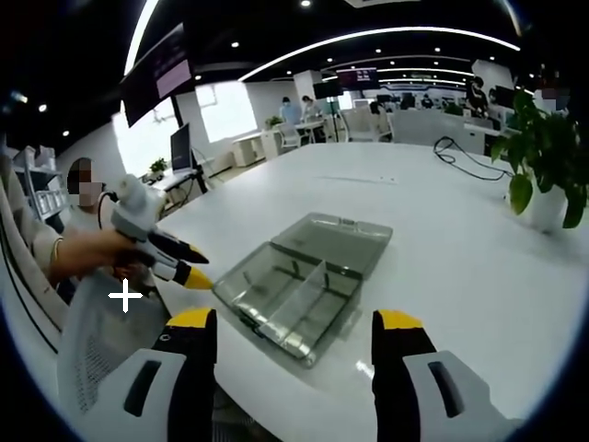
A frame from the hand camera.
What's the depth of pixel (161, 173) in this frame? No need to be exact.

2.5 m.

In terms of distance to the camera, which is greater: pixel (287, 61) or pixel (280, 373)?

Pixel (287, 61).

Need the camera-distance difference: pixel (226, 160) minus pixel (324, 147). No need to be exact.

3.7 m.

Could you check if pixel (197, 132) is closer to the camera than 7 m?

Yep.

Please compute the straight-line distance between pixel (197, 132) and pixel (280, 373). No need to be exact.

5.2 m.

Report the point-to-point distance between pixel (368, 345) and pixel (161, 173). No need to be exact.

3.3 m.

